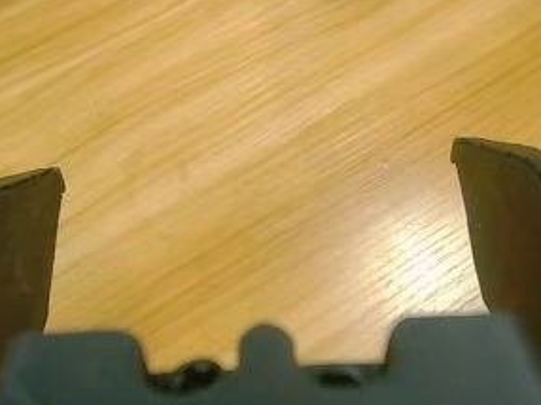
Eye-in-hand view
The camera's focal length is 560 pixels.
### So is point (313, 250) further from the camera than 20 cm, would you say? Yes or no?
yes

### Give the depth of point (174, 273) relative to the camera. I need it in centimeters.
The depth is 26.6 cm.

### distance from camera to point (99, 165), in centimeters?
It's about 27.4 cm away.

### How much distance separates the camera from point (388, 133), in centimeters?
Roughly 29.8 cm.

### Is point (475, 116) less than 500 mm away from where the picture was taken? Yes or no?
yes

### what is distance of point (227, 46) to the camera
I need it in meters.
Point (227, 46) sits about 0.298 m away.

